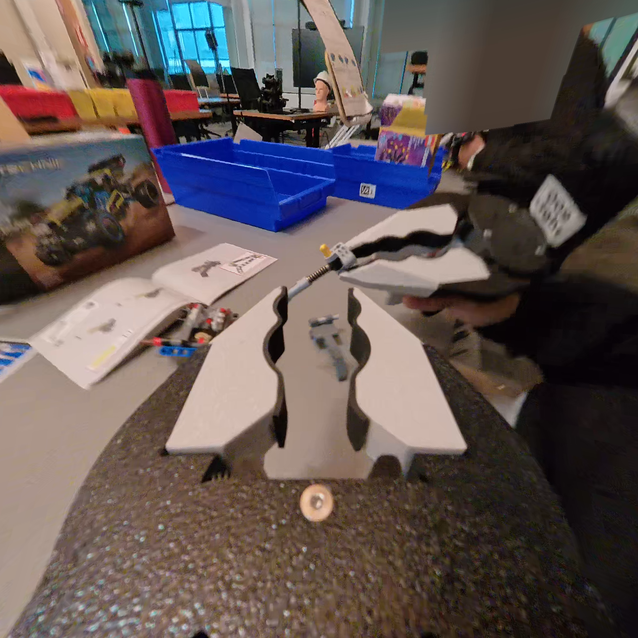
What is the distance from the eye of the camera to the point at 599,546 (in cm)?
13.3

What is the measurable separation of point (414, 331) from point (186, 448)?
0.270m

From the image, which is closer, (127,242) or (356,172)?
(127,242)

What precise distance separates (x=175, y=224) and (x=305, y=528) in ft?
1.824

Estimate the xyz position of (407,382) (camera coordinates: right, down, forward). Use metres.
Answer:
(0.026, 0.019, 0.080)

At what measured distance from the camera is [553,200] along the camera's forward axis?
0.610 ft

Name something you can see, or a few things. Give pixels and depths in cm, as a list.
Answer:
- set box (72, 207): 31.3 cm

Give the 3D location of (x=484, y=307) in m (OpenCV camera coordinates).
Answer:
(0.138, -0.009, 0.223)

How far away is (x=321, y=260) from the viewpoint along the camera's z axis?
408 millimetres

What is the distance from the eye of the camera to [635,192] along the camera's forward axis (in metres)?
0.146

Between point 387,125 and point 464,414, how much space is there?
0.753 meters

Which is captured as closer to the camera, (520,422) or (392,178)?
(520,422)

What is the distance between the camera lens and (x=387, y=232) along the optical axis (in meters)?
0.184

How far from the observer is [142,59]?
4852 mm

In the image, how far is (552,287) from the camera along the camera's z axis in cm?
24.0

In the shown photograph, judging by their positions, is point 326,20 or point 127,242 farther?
point 326,20

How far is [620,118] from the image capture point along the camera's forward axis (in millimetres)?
134

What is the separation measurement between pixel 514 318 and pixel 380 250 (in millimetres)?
161
